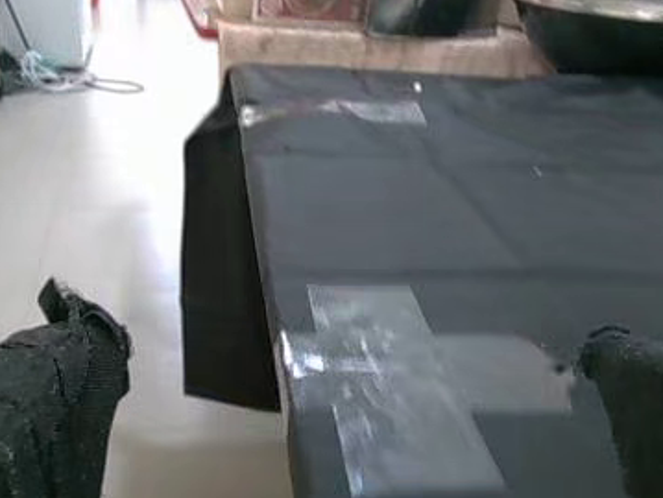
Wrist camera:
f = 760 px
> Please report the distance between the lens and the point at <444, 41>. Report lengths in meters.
approximately 1.256 meters
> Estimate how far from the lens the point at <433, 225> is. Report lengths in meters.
approximately 0.483 meters
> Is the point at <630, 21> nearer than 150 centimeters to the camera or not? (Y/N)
Y
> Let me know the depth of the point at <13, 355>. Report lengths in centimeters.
approximately 8.3 centimeters
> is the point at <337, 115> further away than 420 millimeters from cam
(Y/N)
Y
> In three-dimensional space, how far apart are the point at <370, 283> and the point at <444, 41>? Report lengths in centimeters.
approximately 94.2 centimeters
